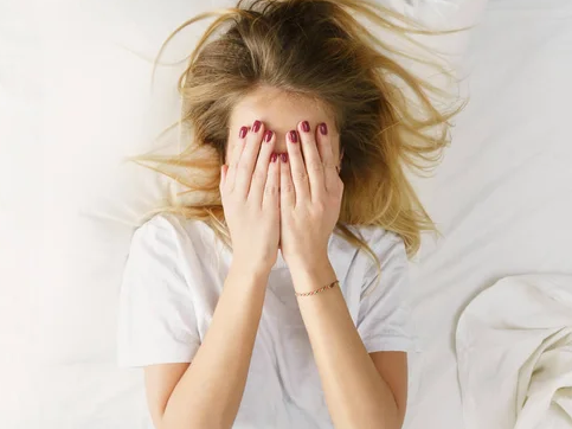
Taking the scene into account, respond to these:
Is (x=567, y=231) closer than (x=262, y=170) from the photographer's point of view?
No

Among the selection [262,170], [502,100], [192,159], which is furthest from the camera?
[502,100]

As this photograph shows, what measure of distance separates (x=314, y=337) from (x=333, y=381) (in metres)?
0.06

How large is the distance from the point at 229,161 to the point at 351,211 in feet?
0.87

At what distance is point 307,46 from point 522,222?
58cm

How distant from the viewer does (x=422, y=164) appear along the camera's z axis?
1.23 m

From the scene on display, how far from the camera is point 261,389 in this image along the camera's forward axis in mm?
1048

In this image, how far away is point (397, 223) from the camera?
3.81 ft

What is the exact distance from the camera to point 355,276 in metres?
1.09

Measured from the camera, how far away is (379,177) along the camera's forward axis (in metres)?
1.11

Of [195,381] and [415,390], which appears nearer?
[195,381]

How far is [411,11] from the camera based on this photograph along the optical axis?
1.16m

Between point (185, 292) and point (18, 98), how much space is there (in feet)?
1.20

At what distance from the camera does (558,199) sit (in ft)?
4.31

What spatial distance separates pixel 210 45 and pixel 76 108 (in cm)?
22

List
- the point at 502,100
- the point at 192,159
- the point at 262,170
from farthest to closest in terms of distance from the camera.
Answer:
1. the point at 502,100
2. the point at 192,159
3. the point at 262,170

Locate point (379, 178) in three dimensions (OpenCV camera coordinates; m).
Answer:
(0.14, -0.06, 1.11)

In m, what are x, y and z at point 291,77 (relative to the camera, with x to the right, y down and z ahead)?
(0.01, -0.17, 0.91)

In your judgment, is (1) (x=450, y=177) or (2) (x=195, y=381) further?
(1) (x=450, y=177)

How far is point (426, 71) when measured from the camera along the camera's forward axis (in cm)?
118

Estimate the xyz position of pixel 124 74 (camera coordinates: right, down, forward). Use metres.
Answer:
(-0.24, -0.21, 1.06)

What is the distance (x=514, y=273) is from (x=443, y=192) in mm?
205

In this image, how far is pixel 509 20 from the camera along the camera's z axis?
50.6 inches
